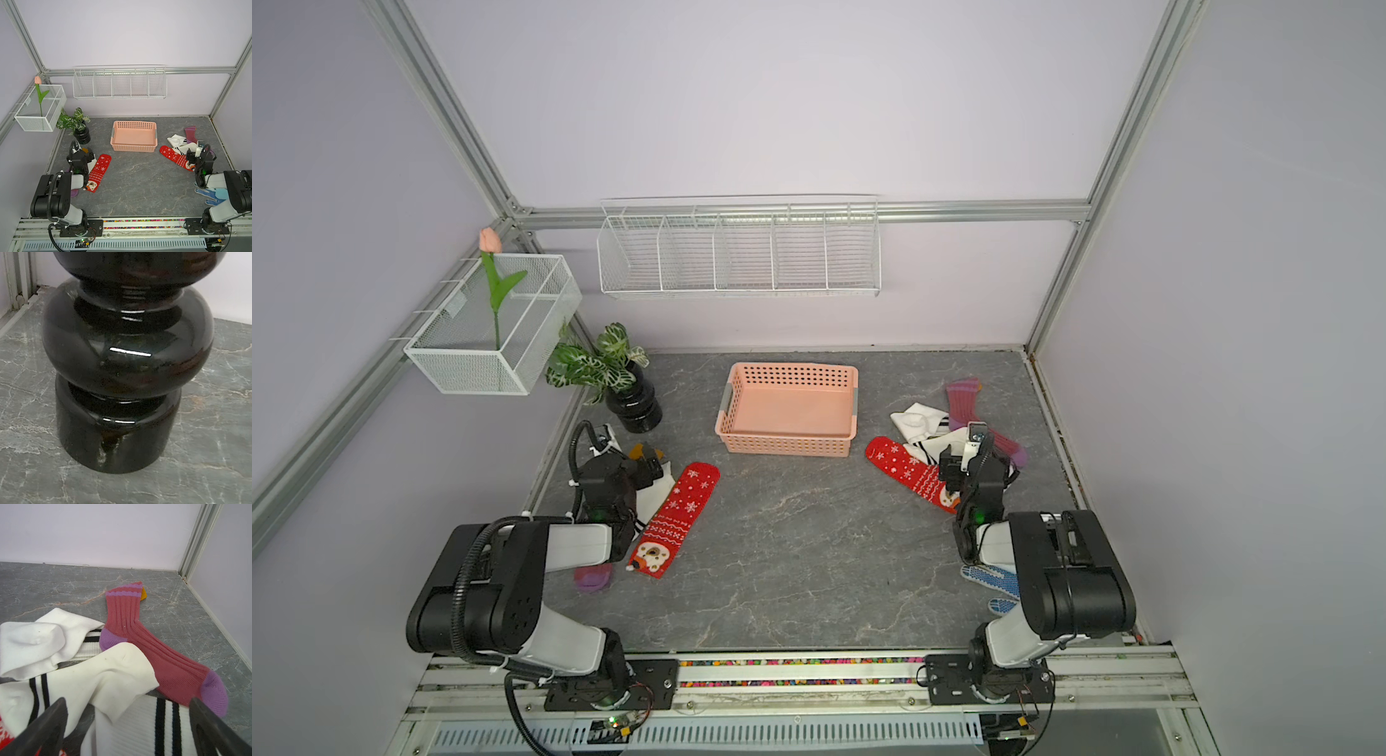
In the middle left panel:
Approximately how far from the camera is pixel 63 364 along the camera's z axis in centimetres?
17.6

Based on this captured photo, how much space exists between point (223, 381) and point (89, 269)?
0.671 feet

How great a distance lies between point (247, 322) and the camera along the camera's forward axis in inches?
17.57

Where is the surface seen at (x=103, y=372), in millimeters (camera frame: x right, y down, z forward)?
(-13, -2, 170)

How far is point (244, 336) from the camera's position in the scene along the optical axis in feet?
1.278

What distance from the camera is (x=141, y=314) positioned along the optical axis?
0.174m

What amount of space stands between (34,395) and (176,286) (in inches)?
6.52

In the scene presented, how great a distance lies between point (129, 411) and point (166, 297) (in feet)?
0.215

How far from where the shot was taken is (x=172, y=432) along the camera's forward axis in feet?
0.864

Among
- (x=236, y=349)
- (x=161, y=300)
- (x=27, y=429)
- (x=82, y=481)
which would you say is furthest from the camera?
(x=236, y=349)

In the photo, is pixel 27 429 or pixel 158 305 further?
pixel 27 429

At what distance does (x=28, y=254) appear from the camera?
0.463 metres

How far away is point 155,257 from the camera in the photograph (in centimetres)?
15.1

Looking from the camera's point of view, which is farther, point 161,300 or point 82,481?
point 82,481

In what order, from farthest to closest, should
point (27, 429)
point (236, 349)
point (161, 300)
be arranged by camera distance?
1. point (236, 349)
2. point (27, 429)
3. point (161, 300)

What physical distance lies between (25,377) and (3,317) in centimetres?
14.6

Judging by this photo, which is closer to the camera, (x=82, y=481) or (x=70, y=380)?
(x=70, y=380)

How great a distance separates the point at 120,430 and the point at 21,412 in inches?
4.23

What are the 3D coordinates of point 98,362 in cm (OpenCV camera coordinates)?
(-1.6, -0.7, 16.9)

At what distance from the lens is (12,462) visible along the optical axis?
0.217 m

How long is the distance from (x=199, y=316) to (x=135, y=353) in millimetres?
49

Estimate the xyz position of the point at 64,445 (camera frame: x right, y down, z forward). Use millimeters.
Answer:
(-48, 49, 229)

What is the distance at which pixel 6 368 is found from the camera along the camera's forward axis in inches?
11.78
